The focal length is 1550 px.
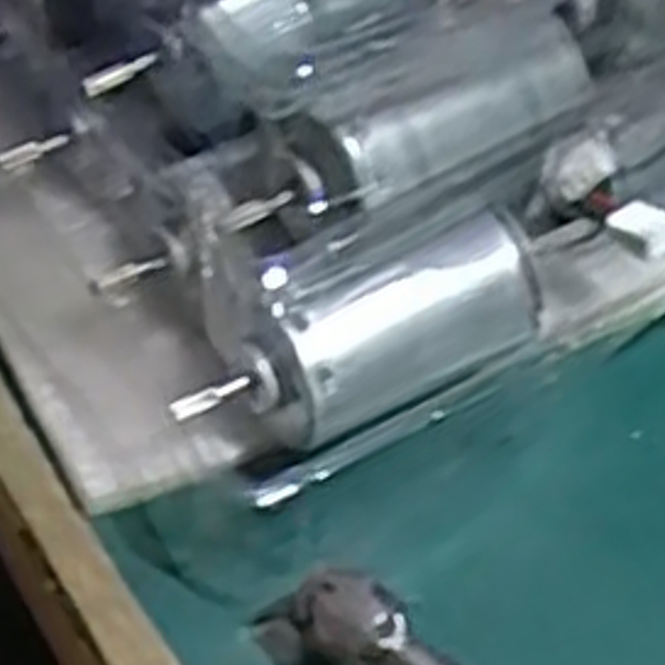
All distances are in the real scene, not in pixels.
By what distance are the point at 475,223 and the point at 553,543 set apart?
0.268ft

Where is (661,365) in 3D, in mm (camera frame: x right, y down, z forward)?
(88, 9, 426)

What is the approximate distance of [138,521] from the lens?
0.37 meters

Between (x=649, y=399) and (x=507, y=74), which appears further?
(x=649, y=399)

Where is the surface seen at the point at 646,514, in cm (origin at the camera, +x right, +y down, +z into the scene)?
(7.8, 4.6, 39.4)

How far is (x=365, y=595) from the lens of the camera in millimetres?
336

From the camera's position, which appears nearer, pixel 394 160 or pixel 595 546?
pixel 394 160

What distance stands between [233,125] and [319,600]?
0.381 feet

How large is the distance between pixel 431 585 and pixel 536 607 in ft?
0.08

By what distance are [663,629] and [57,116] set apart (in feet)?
0.65

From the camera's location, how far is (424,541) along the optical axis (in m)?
0.37

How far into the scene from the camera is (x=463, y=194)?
13.92 inches

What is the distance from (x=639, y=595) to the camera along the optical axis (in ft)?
1.24

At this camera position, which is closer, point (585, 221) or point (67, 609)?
point (67, 609)

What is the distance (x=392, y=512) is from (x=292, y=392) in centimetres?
3.9

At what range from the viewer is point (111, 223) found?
1.325 ft

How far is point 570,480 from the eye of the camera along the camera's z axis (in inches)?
15.57

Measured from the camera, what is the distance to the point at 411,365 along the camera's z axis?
14.50 inches

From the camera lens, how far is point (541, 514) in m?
0.39

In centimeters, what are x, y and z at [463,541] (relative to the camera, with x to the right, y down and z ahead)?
(3.2, 5.1, 37.7)
